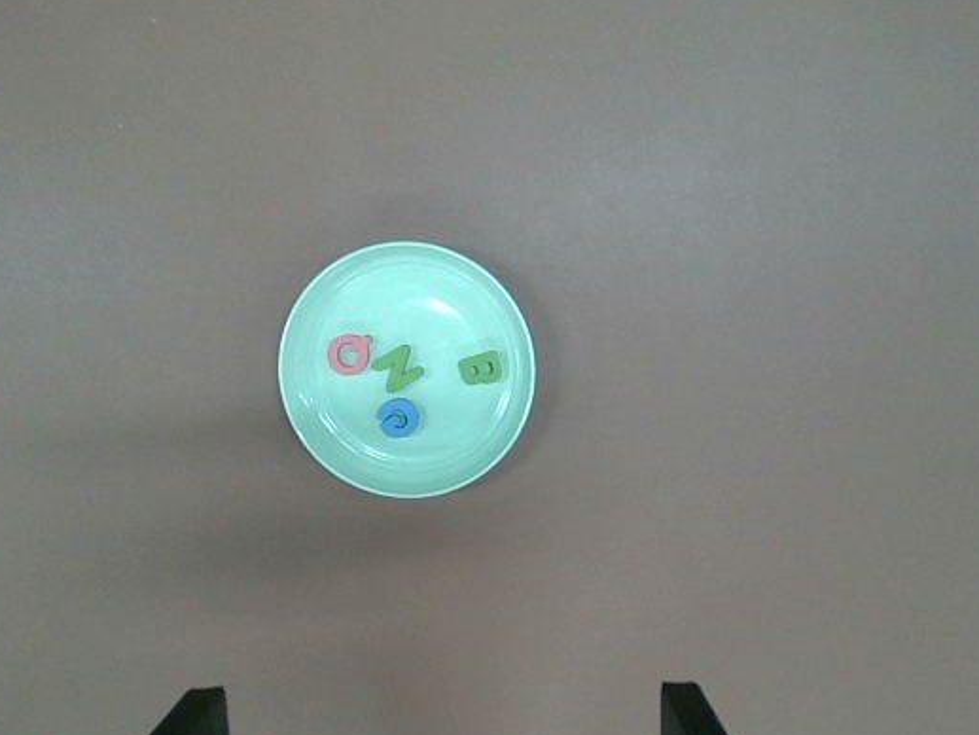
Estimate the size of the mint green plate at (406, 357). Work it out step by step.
Real span ≈ 19.7 cm
Edge pixels: (279, 370), (534, 370)
Span in pixels = 534 − 279 = 255 px
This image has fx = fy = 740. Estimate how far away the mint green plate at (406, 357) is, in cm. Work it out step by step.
Depth = focal length × real span ÷ span in pixels = 740 × 19.7 ÷ 255 = 57.2 cm
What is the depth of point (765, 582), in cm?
61.5
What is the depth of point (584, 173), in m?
0.56
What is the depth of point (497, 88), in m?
0.55
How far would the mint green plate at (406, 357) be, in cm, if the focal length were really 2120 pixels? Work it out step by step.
Depth = focal length × real span ÷ span in pixels = 2120 × 19.7 ÷ 255 = 163.8 cm
